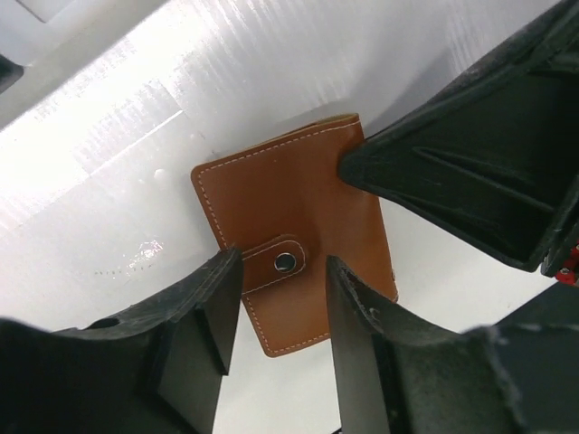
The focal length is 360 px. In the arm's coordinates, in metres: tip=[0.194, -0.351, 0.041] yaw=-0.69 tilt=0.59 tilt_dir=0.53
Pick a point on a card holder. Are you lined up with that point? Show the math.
Card holder: pixel (294, 235)
Spot straight below the gripper: (275, 245)
Offset right in the image ~ 0.009 m
Offset up in the image ~ 0.003 m
Image right, in the arm's axes = (cos(yaw), sin(yaw)) = (cos(-0.69), sin(-0.69)) = (0.771, -0.637)
Image up, in the arm's axes = (-sin(yaw), cos(yaw)) = (0.637, 0.771)
Move = offset right * image right + offset up * image up = 0.009 * (0.771, -0.637) + 0.003 * (0.637, 0.771) = (0.009, -0.003) m
New position = tip + move = (0.194, -0.351) + (0.009, -0.003) = (0.203, -0.354) m
Distance to move = sqrt(0.009**2 + (-0.003)**2) = 0.009 m
Lined up (within 0.02 m)? 0.009 < 0.02, so yes
